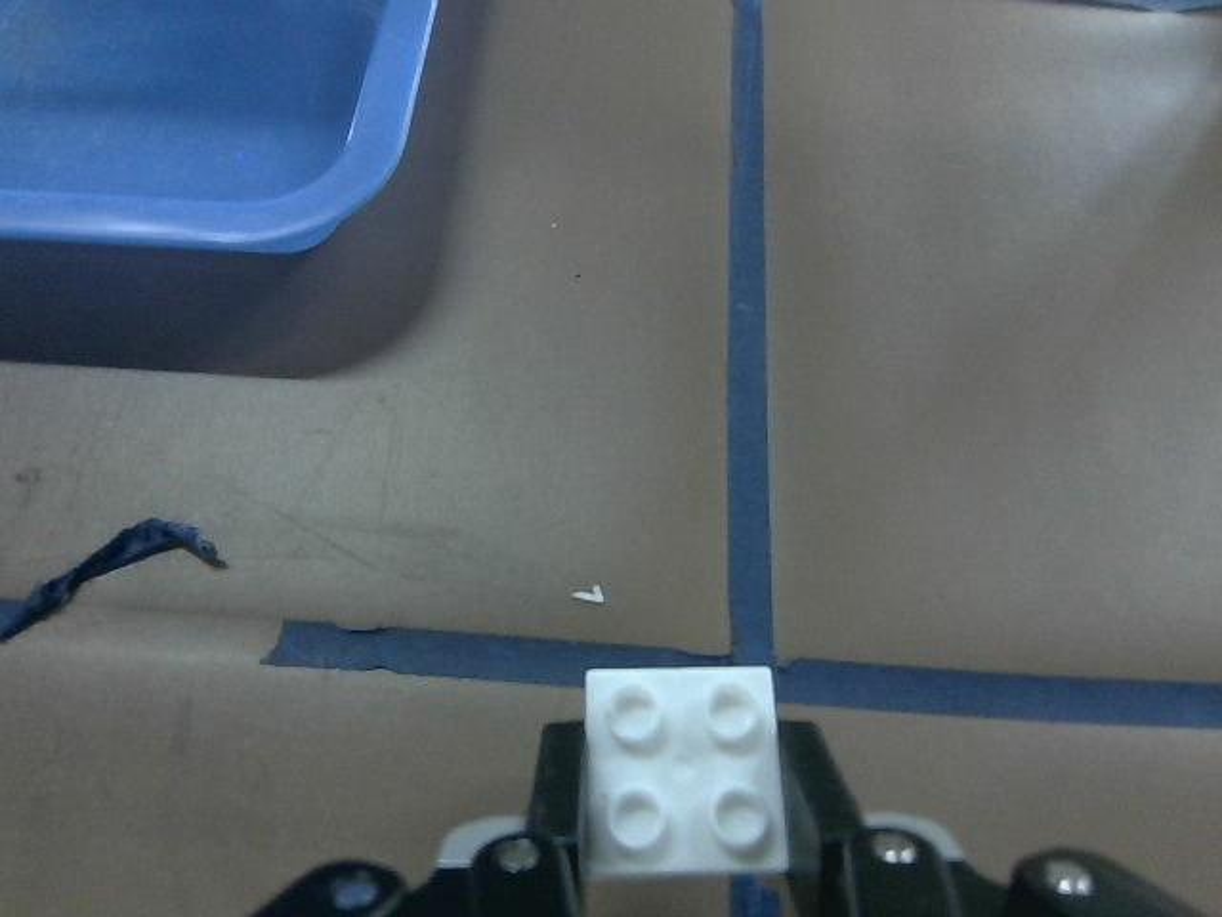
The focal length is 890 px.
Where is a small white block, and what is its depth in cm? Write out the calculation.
Pixel: (684, 801)
Edges: (684, 670), (687, 874)
Size in the image = sqrt((687 - 684)^2 + (874 - 670)^2) = 204 px
True size ≈ 3.1 cm
Distance from the camera = focal length * true size / size in the image = 890 * 3.1 / 204 = 13.5 cm
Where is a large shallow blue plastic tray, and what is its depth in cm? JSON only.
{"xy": [167, 123], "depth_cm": 26.3}
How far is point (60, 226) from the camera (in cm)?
20.1
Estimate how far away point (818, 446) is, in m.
0.22
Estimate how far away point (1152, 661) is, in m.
0.20
